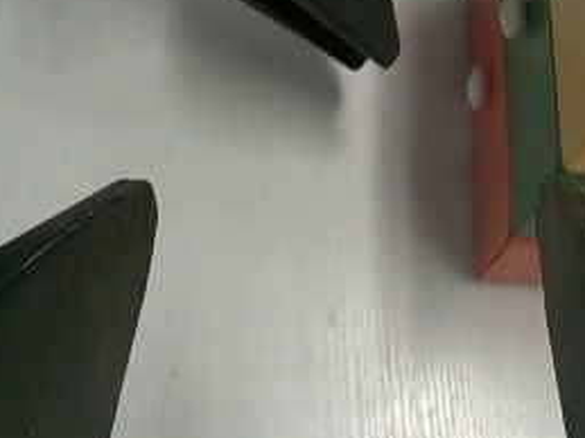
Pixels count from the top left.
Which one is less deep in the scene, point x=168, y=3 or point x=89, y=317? point x=89, y=317
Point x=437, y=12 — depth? 507 millimeters
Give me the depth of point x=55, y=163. 469 millimeters
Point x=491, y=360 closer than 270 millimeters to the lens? no
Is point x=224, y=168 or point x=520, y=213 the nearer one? point x=520, y=213
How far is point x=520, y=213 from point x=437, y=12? 178 millimeters
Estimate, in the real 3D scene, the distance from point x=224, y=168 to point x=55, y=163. 86 millimeters
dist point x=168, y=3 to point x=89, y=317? 405 millimeters
